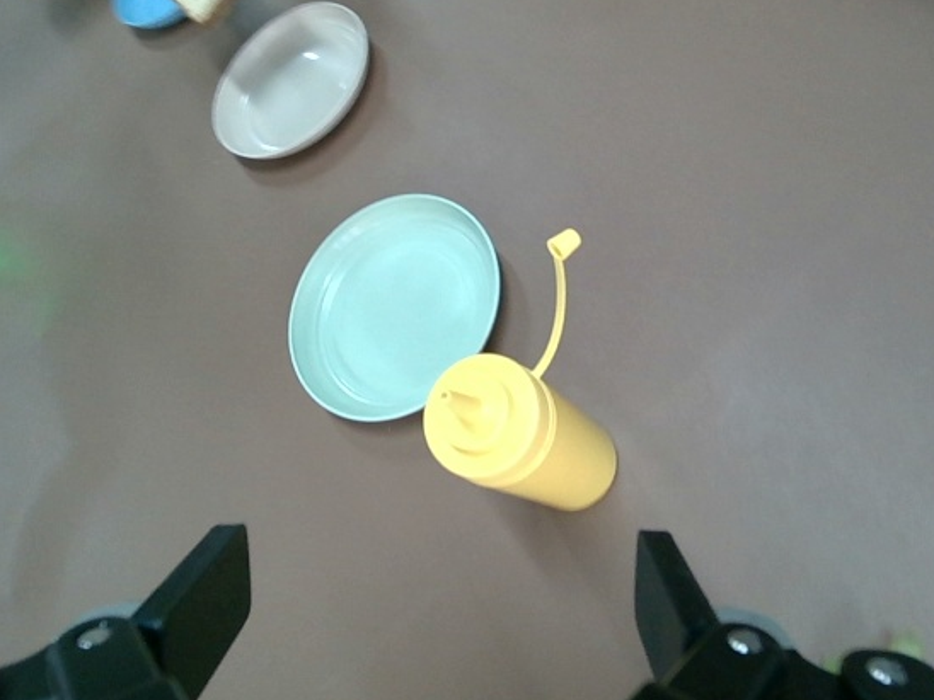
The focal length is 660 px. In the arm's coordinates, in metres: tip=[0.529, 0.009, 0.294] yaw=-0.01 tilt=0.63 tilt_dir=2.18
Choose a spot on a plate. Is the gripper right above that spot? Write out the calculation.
Plate: at (396, 298)
Spot straight below the gripper: (656, 559)
Offset right in the picture ≈ -0.196 m
Offset up in the picture ≈ 0.213 m
Picture right, in the arm's axes = (cos(yaw), sin(yaw)) = (cos(-0.01), sin(-0.01)) = (1.000, -0.010)
Picture up, in the arm's axes = (-sin(yaw), cos(yaw)) = (0.010, 1.000)
Move = offset right × picture right + offset up × picture up = -0.196 × (1.000, -0.010) + 0.213 × (0.010, 1.000) = (-0.194, 0.215) m
Goal = tip + move = (0.529, 0.009) + (-0.194, 0.215) = (0.335, 0.224) m
Length of the move = √((-0.194)² + 0.215²) = 0.290 m
Lined up (within 0.02 m)? 0.290 ≥ 0.02, so no
